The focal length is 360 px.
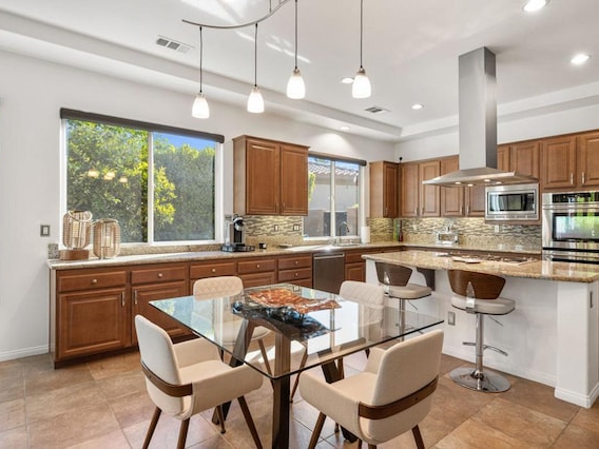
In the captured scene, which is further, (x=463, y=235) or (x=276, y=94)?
(x=463, y=235)

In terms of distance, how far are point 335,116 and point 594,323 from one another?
4.05 m

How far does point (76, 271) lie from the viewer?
3.28 metres

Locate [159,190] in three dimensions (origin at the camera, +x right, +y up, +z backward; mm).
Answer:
(-1670, 412, -4394)

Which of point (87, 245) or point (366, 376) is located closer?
point (366, 376)

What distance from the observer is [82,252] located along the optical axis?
3534 mm

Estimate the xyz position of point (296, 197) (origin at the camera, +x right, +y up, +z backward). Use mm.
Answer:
(-33, 385, -5182)

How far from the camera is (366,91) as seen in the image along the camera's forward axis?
223cm

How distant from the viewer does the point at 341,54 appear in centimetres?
366

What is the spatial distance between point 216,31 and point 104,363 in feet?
10.4

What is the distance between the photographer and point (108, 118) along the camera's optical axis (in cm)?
391

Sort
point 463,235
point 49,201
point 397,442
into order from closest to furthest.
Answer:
point 397,442 < point 49,201 < point 463,235

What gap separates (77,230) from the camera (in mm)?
3539

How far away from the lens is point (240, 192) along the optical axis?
475cm

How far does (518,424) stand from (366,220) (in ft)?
15.2

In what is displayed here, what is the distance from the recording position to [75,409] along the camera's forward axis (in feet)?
8.40

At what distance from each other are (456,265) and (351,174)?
12.3 feet

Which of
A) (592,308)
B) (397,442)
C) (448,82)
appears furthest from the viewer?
(448,82)

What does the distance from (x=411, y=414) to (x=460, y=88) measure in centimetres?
325

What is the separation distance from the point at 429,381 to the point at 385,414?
28 centimetres

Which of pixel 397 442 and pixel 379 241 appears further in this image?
pixel 379 241

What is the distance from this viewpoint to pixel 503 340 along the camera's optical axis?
3104 millimetres

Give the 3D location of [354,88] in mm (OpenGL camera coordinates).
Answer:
(342, 840, -2222)
